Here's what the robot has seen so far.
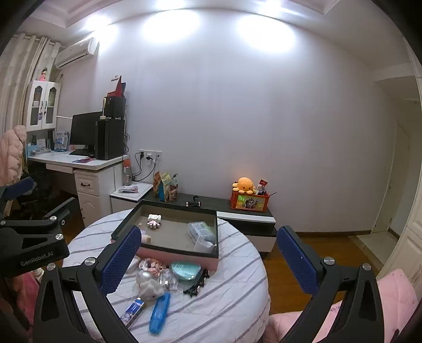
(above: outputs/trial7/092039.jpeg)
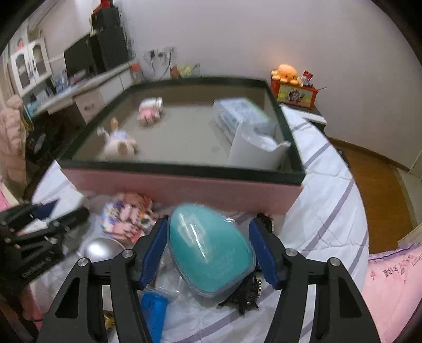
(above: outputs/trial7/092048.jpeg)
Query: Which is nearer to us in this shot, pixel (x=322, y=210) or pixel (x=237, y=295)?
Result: Pixel (x=237, y=295).
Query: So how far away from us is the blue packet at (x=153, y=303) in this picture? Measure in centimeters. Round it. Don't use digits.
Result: Ten centimetres.
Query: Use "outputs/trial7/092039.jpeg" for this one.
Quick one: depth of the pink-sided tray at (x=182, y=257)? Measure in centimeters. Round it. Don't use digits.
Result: Thirty-five centimetres.
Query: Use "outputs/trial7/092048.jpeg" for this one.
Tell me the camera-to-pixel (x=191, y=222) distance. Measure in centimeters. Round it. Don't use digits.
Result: Ten centimetres.
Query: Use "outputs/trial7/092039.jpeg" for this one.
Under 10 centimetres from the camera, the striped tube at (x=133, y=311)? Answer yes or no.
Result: No.
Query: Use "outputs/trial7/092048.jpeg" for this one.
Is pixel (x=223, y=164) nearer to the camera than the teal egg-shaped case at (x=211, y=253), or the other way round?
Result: The teal egg-shaped case at (x=211, y=253).
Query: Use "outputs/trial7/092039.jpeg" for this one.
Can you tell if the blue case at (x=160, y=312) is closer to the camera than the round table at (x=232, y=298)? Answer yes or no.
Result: Yes.
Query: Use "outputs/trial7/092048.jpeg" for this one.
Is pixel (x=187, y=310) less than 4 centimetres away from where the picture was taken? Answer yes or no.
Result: No.
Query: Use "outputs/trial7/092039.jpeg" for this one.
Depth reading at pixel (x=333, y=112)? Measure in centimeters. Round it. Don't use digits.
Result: One hundred twenty-nine centimetres.
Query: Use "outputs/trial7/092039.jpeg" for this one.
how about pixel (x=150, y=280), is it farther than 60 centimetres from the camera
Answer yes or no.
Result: No.
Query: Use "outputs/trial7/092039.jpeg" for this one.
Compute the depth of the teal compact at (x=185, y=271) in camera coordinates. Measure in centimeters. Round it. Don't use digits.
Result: Thirty-two centimetres.
